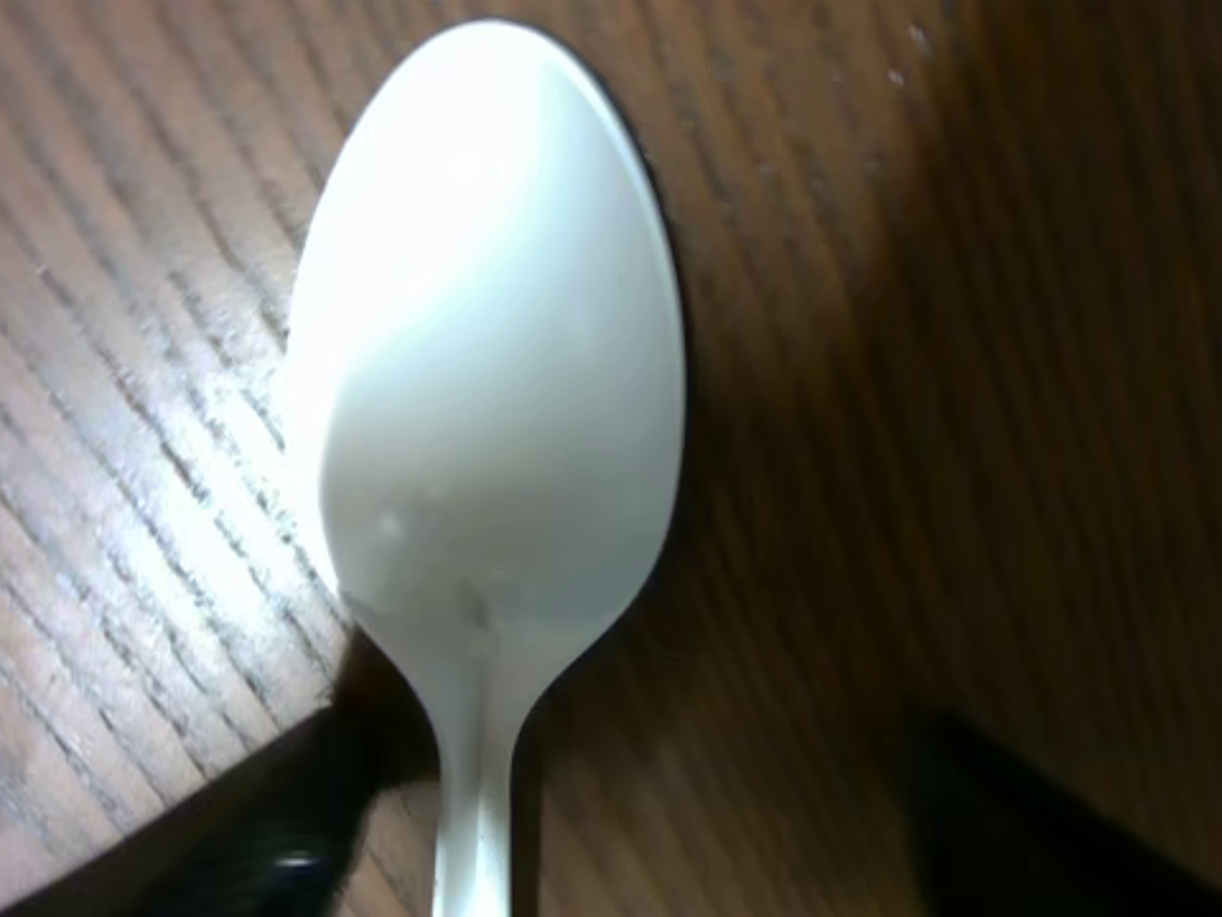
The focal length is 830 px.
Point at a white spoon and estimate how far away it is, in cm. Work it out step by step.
Position in the image: (487, 411)
Edge pixels: (298, 476), (682, 461)
Span in the image = √((682 - 298)² + (476 - 461)²) = 384 px
True span ≈ 3.9 cm
Distance = focal length · true span / span in the image = 830 · 3.9 / 384 = 8.4 cm
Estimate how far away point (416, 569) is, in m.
0.086
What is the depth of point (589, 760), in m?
0.097
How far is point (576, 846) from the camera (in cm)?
10.2
